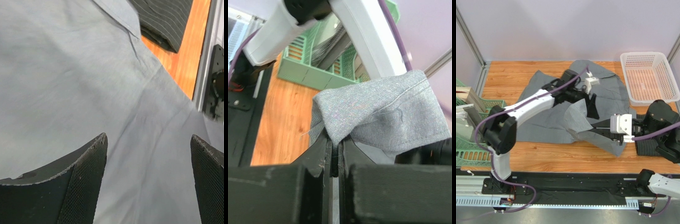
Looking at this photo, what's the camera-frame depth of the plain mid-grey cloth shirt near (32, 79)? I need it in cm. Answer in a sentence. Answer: It's about 27.3 centimeters away.
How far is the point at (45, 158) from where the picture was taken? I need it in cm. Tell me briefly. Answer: Around 27.1 centimeters.
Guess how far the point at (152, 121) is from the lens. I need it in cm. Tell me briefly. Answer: Estimated at 35.0 centimeters.
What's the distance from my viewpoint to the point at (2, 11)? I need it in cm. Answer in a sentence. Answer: It's about 26.6 centimeters away.
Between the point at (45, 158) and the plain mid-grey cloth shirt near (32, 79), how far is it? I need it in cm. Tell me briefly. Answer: Looks like 10.0 centimeters.
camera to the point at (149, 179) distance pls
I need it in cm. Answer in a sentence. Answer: Its depth is about 33.8 centimeters.
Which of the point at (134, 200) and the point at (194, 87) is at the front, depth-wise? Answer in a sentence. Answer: The closer one is the point at (134, 200).
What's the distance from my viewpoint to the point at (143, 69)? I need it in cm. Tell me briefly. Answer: About 35.2 centimeters from the camera.
